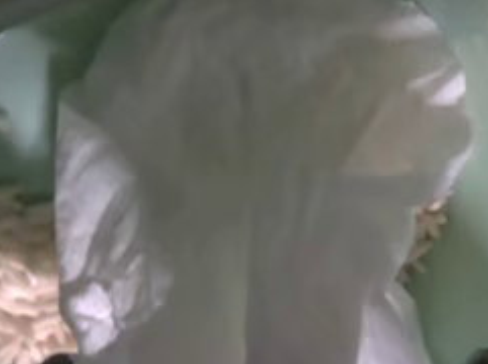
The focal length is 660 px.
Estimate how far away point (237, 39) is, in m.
0.078
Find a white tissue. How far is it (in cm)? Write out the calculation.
Position in the image: (264, 134)
Edge pixels: (57, 236), (412, 236)
Size in the image = 412 − 57 = 355 px
Actual size ≈ 4.4 cm
Depth = focal length × actual size ÷ size in the image = 660 × 4.4 ÷ 355 = 8.2 cm
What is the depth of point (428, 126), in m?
0.083
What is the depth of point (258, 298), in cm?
7.4
